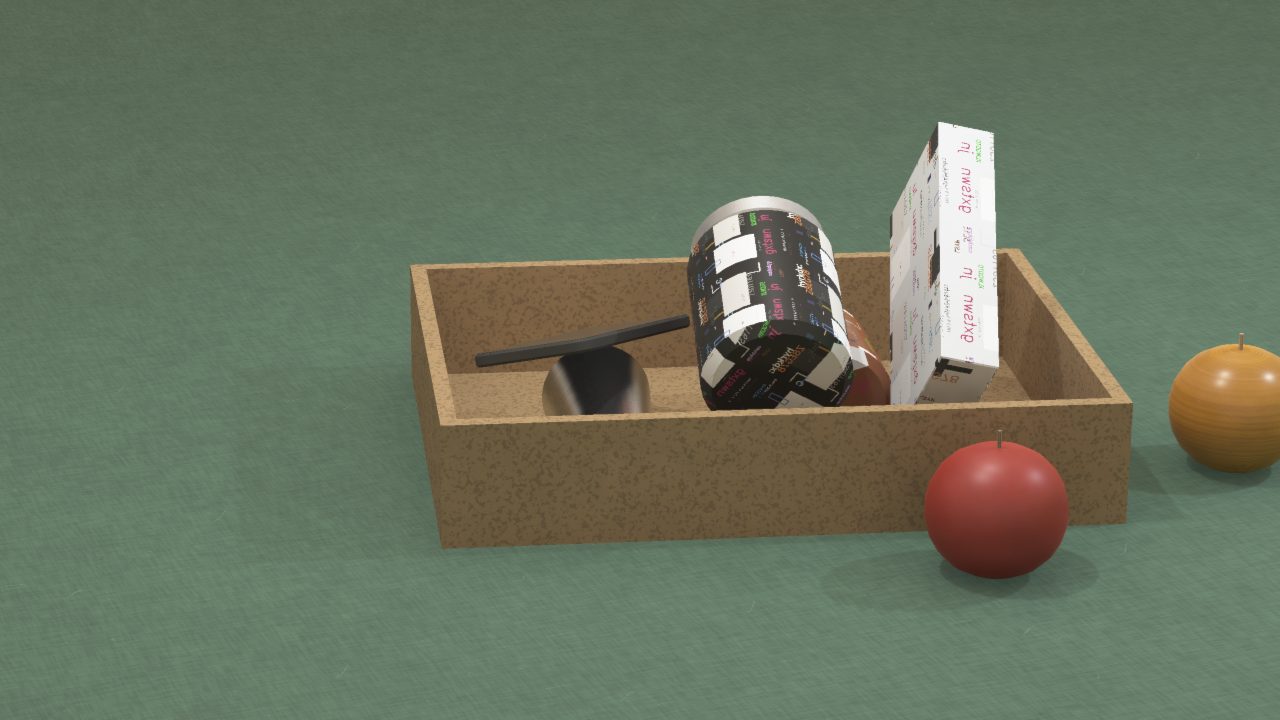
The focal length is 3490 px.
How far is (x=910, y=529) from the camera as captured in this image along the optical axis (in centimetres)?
202.3

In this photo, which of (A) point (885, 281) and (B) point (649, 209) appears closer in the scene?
(A) point (885, 281)

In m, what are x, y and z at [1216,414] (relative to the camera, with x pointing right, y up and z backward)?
(0.344, -0.032, -2.080)

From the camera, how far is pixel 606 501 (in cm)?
199.5

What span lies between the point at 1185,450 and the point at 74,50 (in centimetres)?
131.0

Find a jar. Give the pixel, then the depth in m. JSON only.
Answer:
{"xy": [767, 309], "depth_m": 2.000}

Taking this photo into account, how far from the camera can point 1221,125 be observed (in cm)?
287.2

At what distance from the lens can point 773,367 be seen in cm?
200.8

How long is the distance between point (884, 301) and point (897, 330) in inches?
6.64

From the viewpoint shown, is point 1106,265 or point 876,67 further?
point 876,67

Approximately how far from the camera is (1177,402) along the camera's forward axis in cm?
210.2

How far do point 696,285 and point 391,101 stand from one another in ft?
2.979

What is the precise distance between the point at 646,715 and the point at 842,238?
84.0cm

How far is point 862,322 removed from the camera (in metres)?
2.288

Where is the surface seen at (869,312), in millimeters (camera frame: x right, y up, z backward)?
(150, 31, -2287)

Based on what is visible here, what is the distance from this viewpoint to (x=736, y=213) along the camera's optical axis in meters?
2.078

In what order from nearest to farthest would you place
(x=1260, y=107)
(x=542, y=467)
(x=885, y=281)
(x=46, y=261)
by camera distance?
1. (x=542, y=467)
2. (x=885, y=281)
3. (x=46, y=261)
4. (x=1260, y=107)

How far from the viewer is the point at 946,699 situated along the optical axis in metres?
1.806
